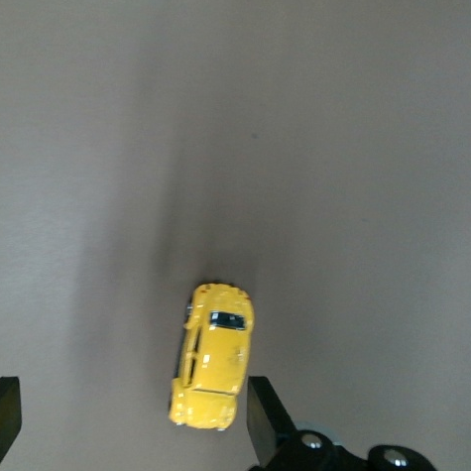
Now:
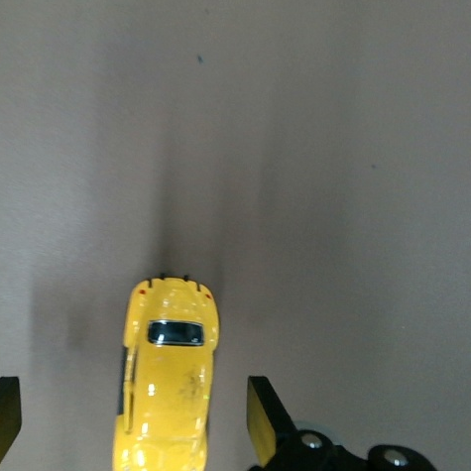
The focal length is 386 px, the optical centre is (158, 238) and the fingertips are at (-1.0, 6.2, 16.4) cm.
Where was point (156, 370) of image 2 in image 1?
[212, 343]
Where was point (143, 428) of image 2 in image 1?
[198, 384]
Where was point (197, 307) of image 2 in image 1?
[240, 305]
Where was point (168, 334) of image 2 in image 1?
[220, 320]
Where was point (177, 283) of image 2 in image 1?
[226, 287]
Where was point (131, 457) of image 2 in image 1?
[185, 407]
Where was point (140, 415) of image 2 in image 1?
[198, 374]
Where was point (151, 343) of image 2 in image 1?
[209, 325]
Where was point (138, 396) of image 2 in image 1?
[199, 360]
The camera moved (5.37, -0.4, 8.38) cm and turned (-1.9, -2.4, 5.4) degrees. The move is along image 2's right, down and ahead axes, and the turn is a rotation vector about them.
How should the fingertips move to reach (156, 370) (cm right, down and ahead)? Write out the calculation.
In image 1: (212, 343)
Lens distortion: small
With the camera's turn undone = (212, 343) rotated by (1.9, 2.4, -5.4) degrees = (237, 324)
Parallax in x = 237 − 156 = 81 px
Pixels from centre = 237 − 158 = 79 px
Depth = (focal length × move right − pixels from centre × move ahead) ÷ parallax = (386 × 5.37 − 79 × 8.38) ÷ 81 = (2072.82 − 662.02) ÷ 81 = 1410.8 ÷ 81 = 17.4 cm
Right of the camera = (x − centre x) × depth ÷ focal length = (156 − 158) × 17.4 ÷ 386 = -0.1 cm
Down from the camera = (y − centre y) × depth ÷ focal length = (370 − 238) × 17.4 ÷ 386 = 6.0 cm
Offset = (right, down, depth) − fingertips = (-0.1, 6.0, 17.4) − (-1.0, 6.2, 16.4) = (0.9, -0.2, 1.0) cm
Would the fingertips close on that exact spot? maybe
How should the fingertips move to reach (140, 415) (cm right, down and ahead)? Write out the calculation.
In image 1: (198, 374)
Lens distortion: small
With the camera's turn undone = (198, 374) rotated by (1.9, 2.4, -5.4) degrees = (226, 355)
Parallax in x = 226 − 140 = 86 px
Pixels from centre = 226 − 158 = 68 px
Depth = (focal length × move right − pixels from centre × move ahead) ÷ parallax = (386 × 5.37 − 68 × 8.38) ÷ 86 = (2072.82 − 569.84) ÷ 86 = 1502.98 ÷ 86 = 17.5 cm
Right of the camera = (x − centre x) × depth ÷ focal length = (140 − 158) × 17.5 ÷ 386 = -0.8 cm
Down from the camera = (y − centre y) × depth ÷ focal length = (415 − 238) × 17.5 ÷ 386 = 8.0 cm
Offset = (right, down, depth) − fingertips = (-0.8, 8.0, 17.5) − (-1.0, 6.2, 16.4) = (0.2, 1.8, 1.1) cm
Would the fingertips close on that exact spot? no
